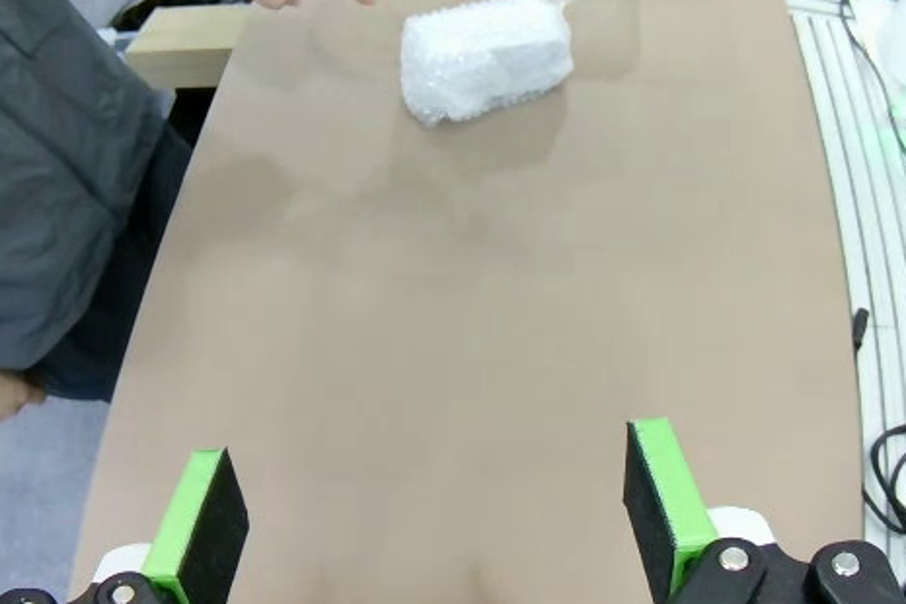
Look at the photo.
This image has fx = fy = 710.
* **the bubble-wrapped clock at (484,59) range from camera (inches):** 23
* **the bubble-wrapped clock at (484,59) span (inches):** 6
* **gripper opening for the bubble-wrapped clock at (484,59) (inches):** 4
